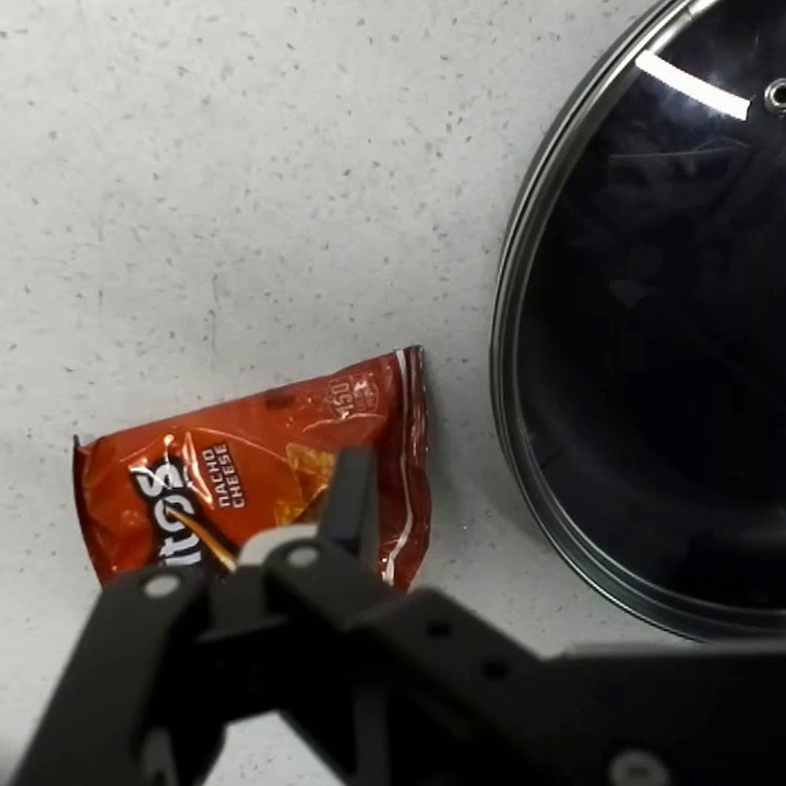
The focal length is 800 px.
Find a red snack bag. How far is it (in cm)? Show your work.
Pixel: (203, 478)
Endpoints: (74, 483), (423, 467)
Apparent span = √((423 - 74)² + (483 - 467)²) = 349 px
Actual span ≈ 13.7 cm
Distance from the camera = focal length × actual span / apparent span = 800 × 13.7 / 349 = 31.4 cm
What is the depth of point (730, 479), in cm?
36.0
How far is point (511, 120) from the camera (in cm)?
29.2
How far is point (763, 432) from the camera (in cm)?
35.1
